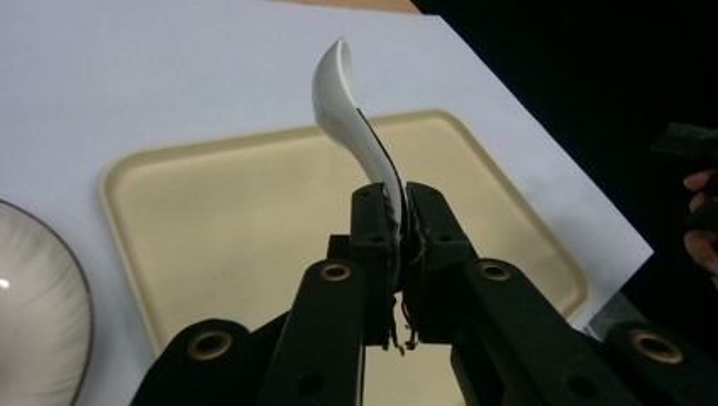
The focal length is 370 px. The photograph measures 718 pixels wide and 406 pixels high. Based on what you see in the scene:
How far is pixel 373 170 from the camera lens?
0.116m

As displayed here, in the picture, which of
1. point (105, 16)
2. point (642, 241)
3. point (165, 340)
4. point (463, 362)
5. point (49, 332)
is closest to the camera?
point (463, 362)

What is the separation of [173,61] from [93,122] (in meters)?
0.100

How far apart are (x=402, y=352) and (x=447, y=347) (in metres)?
0.068

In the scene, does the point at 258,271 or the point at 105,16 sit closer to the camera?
the point at 258,271

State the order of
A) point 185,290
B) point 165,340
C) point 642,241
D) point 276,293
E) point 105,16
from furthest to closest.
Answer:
point 642,241
point 105,16
point 276,293
point 185,290
point 165,340

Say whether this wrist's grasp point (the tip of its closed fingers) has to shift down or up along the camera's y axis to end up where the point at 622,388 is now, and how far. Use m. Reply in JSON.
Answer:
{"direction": "down", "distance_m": 0.016}

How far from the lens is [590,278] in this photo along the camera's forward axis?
402 millimetres

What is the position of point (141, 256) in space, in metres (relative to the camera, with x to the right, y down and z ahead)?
(-0.136, 0.033, 0.228)

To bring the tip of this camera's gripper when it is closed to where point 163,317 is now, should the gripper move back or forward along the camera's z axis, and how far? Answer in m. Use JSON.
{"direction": "forward", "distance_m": 0.101}

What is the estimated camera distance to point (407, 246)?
0.304ft

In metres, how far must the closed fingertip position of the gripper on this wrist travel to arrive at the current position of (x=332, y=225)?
0.191

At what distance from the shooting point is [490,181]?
0.426 m

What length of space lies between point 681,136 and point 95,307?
1.426 feet

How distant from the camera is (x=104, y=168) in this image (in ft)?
0.829

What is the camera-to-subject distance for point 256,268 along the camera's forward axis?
0.836ft

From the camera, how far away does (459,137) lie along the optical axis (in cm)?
45.2

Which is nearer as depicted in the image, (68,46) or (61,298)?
(61,298)

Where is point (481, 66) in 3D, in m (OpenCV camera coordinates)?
(0.204, -0.228, 0.610)

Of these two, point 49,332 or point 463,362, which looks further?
point 49,332

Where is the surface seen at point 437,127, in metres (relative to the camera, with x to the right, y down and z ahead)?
(0.095, -0.092, 0.446)

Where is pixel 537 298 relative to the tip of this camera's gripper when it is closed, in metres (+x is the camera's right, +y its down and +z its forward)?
(0.022, 0.010, -0.048)

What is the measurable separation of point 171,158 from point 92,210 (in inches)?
2.50

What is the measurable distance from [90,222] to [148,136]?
8.3 cm

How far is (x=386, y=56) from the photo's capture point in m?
0.502

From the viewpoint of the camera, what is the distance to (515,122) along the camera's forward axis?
1.775 feet

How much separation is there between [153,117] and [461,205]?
29.4cm
